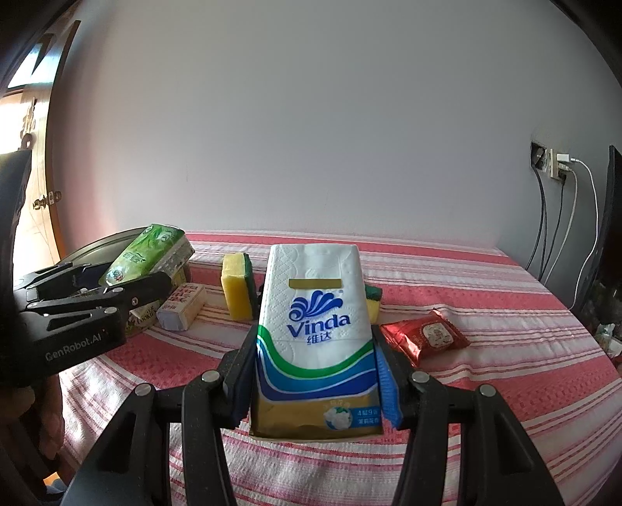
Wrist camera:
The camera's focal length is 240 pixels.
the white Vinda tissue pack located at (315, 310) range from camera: 4.3 inches
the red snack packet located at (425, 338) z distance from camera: 6.5 inches
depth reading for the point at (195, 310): 9.2 inches
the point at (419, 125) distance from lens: 14.1 inches
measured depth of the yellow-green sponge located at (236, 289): 8.2 inches
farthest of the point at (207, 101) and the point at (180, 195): the point at (180, 195)
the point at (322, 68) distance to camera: 13.6 inches
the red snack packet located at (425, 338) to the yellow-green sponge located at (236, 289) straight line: 6.6 inches
